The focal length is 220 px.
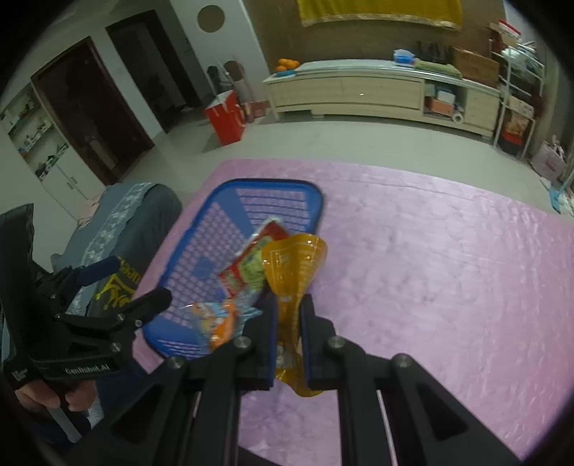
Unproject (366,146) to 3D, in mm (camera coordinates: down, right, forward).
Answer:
(-573, 463, 1146)

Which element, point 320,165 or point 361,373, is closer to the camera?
point 361,373

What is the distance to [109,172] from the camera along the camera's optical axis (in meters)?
2.38

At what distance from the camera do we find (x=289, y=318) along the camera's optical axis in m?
0.11

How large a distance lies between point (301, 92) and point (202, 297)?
152.7 centimetres

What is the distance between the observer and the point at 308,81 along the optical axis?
1.19 m

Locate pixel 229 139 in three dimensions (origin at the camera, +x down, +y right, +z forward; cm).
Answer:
(-80.8, -45.5, 153.4)

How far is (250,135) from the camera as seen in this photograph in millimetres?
1559

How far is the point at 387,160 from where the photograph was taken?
1045 millimetres

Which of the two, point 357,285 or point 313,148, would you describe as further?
point 313,148

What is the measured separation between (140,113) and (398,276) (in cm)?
306.7

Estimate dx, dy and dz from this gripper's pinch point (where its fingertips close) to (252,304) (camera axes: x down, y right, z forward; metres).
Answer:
(0.047, -0.049, 0.162)

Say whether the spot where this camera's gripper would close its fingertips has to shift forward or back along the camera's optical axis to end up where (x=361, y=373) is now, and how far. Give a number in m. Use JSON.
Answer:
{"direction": "back", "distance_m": 0.069}

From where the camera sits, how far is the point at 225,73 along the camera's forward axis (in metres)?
1.48

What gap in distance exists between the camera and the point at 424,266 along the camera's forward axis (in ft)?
0.96

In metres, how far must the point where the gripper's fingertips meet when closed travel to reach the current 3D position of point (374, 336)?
0.20

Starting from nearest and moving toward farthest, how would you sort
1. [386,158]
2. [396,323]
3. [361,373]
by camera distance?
[361,373] → [396,323] → [386,158]

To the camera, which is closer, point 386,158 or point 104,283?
point 104,283

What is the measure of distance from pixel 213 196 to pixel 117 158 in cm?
367.4

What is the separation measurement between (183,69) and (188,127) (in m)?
1.19

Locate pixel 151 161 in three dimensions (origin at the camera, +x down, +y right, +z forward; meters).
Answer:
(-0.930, -1.536, 2.013)

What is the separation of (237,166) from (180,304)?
1.351 ft

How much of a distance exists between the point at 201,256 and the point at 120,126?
308.6 cm

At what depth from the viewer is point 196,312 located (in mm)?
272

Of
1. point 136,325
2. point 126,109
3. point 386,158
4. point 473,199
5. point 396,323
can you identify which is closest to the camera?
point 136,325

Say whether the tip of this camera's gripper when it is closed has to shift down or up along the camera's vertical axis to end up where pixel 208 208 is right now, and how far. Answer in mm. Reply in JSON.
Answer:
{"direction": "up", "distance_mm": 89}

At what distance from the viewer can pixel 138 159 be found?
7.390ft
